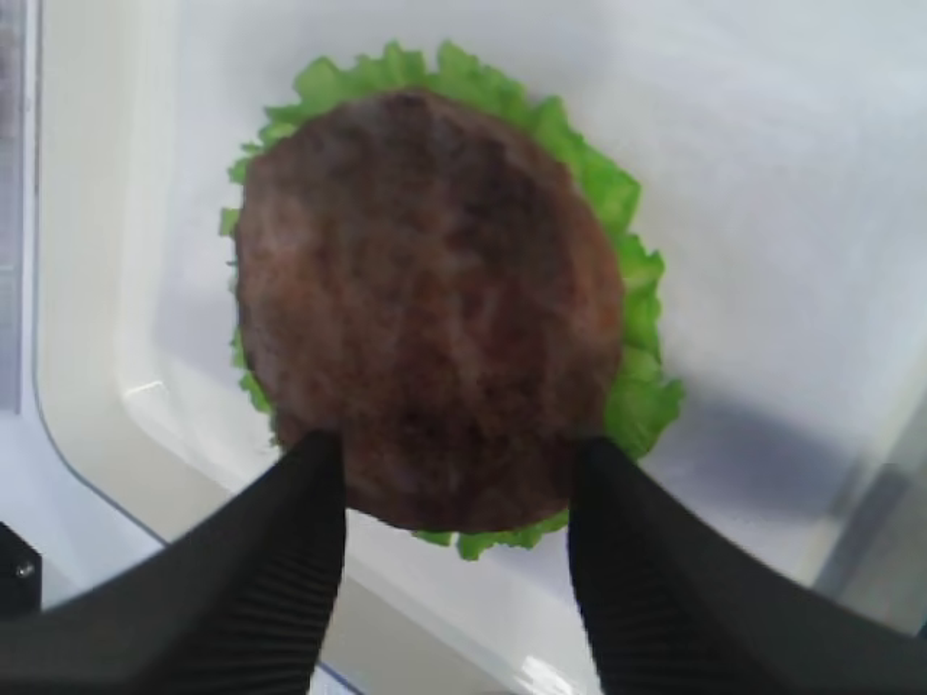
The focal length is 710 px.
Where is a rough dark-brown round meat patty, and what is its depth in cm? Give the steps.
Position in the image: (429, 283)
Opposite edges: (429, 94), (429, 529)
Span in the image = 529 − 94 = 435 px
Real span ≈ 8.2 cm
Depth = focal length × real span / span in the image = 710 × 8.2 / 435 = 13.4 cm
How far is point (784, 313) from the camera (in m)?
0.142
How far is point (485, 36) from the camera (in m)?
0.158
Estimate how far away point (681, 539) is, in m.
0.084
